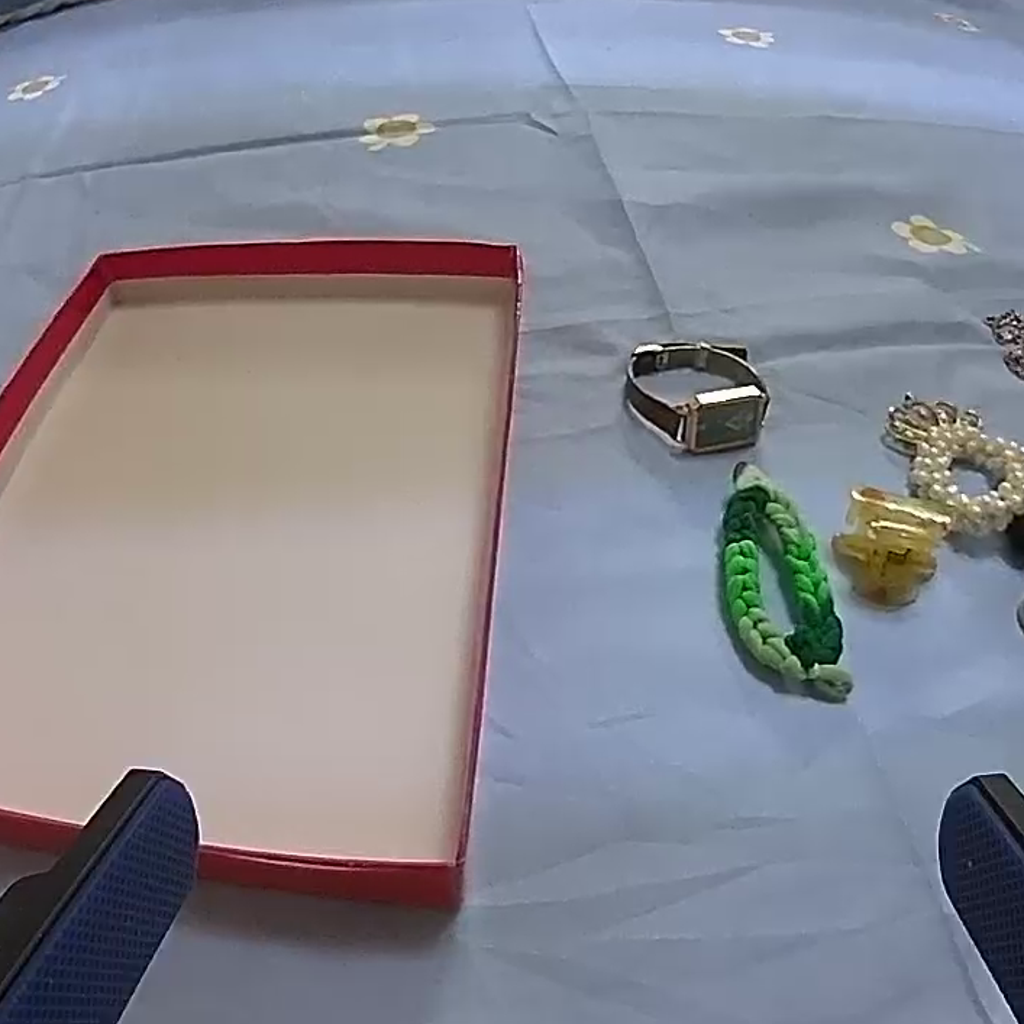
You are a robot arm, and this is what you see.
If the empty red box lid drifted to the left in the image, would it gain clearance from the watch?
yes
If this photo were cropped to just its right half, would most of the watch survive the crop?
yes
